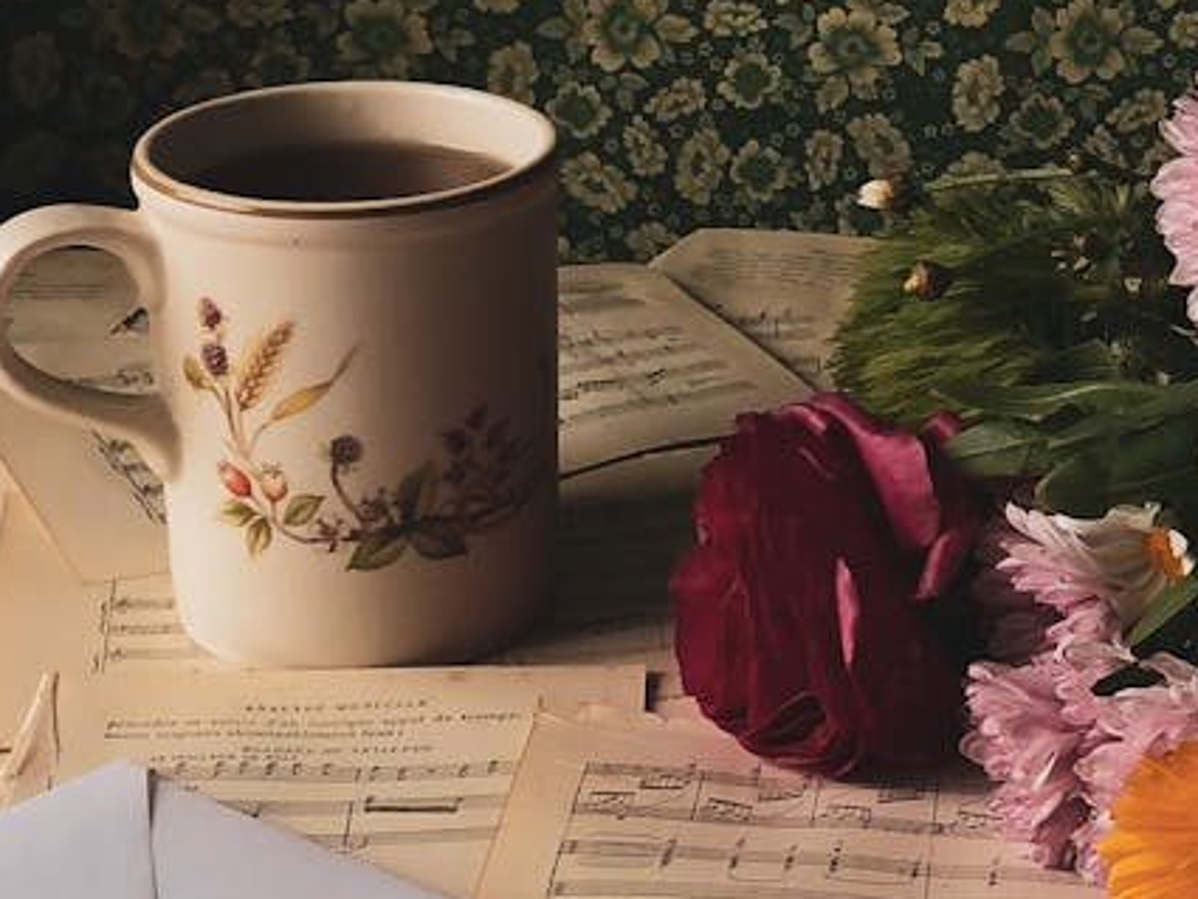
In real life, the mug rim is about 0.08 metres long.
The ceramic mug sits 0.78 metres from the camera.
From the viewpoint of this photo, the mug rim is 0.85 metres away.
